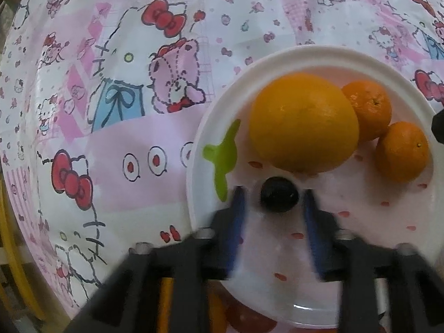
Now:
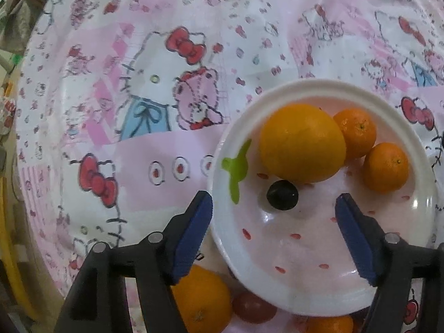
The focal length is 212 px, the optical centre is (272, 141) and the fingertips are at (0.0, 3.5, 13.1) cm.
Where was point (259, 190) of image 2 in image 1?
[253, 182]
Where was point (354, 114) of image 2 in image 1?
[366, 87]
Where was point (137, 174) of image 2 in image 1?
[111, 169]
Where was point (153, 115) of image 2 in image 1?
[126, 99]
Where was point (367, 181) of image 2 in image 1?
[382, 167]
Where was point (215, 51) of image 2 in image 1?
[196, 19]
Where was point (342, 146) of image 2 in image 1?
[354, 125]
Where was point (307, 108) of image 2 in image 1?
[309, 79]
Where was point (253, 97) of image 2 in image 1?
[242, 68]
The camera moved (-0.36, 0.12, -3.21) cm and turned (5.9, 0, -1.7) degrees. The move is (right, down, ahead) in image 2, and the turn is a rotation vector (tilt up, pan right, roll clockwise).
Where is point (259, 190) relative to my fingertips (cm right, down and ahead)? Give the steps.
Same point in image 1: (253, 182)
Lens distortion: small
With the camera's turn undone = (253, 182) rotated by (-5.9, 0, 1.7) degrees = (251, 205)
Parallax in y = 205 - 190 = 15 px
Pixels from centre = 205 - 141 = 64 px
Depth = (focal length * move down - pixels from centre * move ahead) / parallax = (212 * 0.12 - 64 * (-3.21)) / 15 = (25.44 - (-205.44)) / 15 = 230.88 / 15 = 15.4 cm
Right of the camera: about -1.0 cm
Down from the camera: about 3.7 cm
Offset = (right, down, depth) - fingertips = (-1.0, 3.7, 15.4) - (0.0, 3.5, 13.1) = (-1.0, 0.2, 2.3) cm
Between the fingers? no
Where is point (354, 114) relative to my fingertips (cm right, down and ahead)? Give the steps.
Same point in image 1: (366, 87)
Lens distortion: too large to triangulate
Depth by eye: about 16.3 cm
Right of the camera: about 6.7 cm
Down from the camera: about -2.2 cm
Offset = (right, down, depth) - fingertips = (6.7, -2.2, 16.3) - (0.0, 3.5, 13.1) = (6.7, -5.7, 3.2) cm
Between the fingers? no
